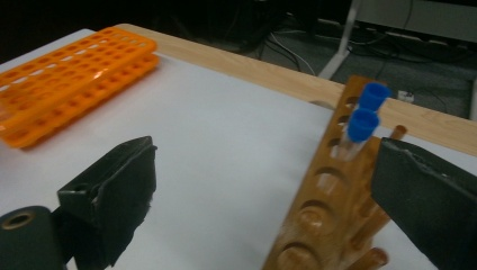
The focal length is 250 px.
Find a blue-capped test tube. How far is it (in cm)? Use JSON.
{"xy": [363, 123], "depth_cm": 14.7}
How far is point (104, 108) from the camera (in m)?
0.357
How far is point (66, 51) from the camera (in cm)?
38.3
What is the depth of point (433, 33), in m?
1.296
